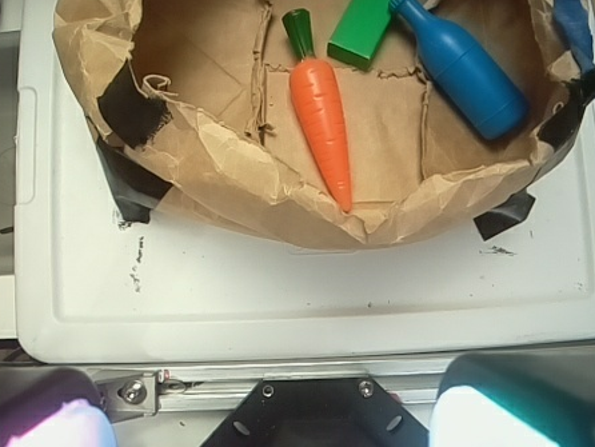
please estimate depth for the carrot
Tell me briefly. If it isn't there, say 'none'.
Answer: Looks like 277 mm.
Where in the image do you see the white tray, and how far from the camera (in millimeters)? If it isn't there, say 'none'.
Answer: [320, 300], 286 mm
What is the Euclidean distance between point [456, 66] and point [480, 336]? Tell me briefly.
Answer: Just about 172 mm.
